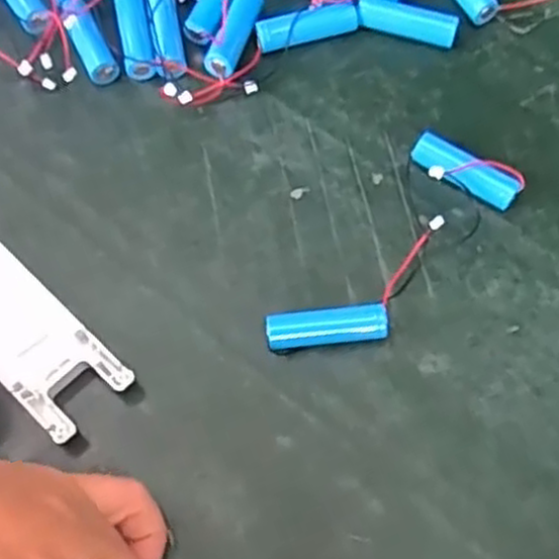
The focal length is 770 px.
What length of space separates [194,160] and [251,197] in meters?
0.033

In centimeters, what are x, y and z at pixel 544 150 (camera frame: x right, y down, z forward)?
(12.5, -6.0, 36.1)

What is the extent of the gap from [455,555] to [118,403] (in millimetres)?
146

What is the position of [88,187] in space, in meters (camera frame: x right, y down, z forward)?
(-0.086, -0.041, 0.354)

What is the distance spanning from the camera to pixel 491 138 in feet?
1.194

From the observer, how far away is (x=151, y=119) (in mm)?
370

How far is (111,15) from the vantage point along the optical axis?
1.265 feet

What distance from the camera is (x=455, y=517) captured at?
0.291 metres

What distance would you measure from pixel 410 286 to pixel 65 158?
0.169 meters

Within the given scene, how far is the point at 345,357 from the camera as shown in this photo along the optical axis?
0.320 meters

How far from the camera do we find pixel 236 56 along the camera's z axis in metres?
0.369

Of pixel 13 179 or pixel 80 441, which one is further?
pixel 13 179

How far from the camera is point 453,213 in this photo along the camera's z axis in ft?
1.136

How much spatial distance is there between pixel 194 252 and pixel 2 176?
96 millimetres

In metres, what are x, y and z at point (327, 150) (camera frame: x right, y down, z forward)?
(0.022, -0.059, 0.361)

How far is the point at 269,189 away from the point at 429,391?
0.117 metres

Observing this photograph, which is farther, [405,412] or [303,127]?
[303,127]

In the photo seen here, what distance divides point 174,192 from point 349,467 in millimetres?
146

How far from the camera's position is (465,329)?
324mm

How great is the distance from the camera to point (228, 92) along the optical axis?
372 mm
